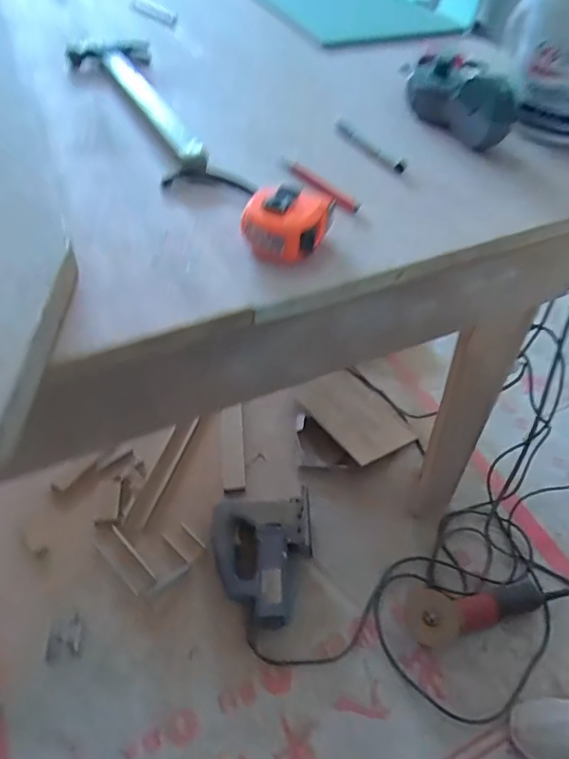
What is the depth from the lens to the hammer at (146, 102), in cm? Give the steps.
Opposite edges: (70, 45), (205, 167)
Real span parallel to the image plane ≈ 22.1 cm
Span in pixels = √((205 - 70)² + (167 - 45)²) = 182 px
Focal length ≈ 520 px
Depth = focal length × real span / span in pixels = 520 × 22.1 / 182 = 63.1 cm
